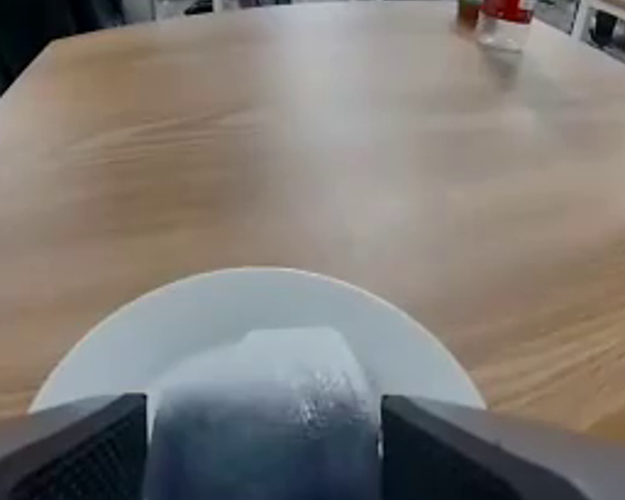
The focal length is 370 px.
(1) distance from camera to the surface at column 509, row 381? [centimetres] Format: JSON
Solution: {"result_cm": 14}
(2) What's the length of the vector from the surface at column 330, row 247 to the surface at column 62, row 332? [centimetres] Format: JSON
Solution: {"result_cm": 14}
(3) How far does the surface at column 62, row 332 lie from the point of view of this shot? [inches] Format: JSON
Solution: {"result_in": 6}
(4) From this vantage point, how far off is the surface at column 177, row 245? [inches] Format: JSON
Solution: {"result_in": 7}
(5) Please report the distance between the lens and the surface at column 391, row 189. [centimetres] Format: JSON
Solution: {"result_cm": 22}
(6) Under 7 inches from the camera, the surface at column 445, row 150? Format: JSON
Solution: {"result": false}
